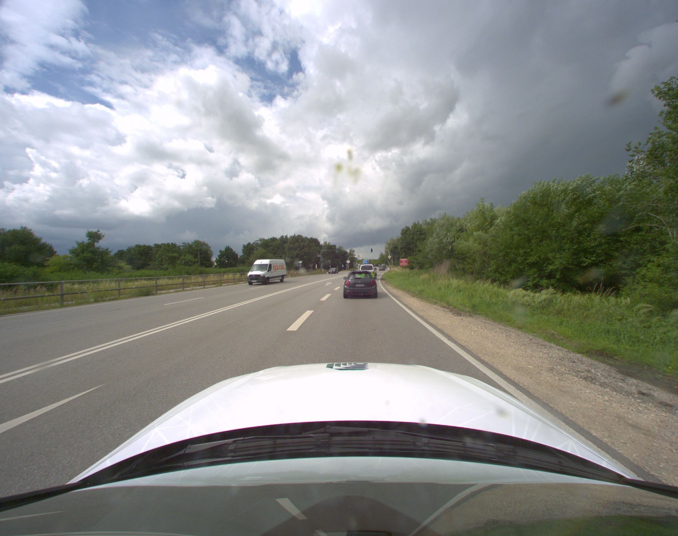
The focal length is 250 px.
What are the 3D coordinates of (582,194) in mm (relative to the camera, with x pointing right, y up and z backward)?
(12001, 3571, -12728)

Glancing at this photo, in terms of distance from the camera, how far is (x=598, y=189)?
12566 millimetres

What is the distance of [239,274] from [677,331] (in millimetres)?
42616

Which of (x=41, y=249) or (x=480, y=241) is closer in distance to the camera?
(x=480, y=241)

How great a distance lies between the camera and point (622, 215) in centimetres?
1178

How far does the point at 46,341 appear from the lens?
5.80 m

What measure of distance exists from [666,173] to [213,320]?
539 inches

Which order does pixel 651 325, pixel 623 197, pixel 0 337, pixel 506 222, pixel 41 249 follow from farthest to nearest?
1. pixel 41 249
2. pixel 506 222
3. pixel 623 197
4. pixel 0 337
5. pixel 651 325

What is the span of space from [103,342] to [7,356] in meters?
1.31

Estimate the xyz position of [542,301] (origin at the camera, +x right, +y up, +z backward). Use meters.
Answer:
(6.53, -1.14, -8.32)

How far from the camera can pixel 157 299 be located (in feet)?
46.8

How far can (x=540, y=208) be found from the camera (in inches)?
564

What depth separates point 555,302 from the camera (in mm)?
8263

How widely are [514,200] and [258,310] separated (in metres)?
15.6

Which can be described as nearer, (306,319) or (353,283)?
(306,319)

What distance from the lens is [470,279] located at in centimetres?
1816

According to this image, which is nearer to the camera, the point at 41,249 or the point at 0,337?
the point at 0,337

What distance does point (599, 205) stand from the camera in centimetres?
1207

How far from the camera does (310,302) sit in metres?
11.6

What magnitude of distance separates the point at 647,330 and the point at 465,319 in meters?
3.49

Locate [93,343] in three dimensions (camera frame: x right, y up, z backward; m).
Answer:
(-5.34, -1.63, -5.42)

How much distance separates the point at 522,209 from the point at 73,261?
5539 cm

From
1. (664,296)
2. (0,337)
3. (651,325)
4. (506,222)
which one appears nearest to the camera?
(651,325)
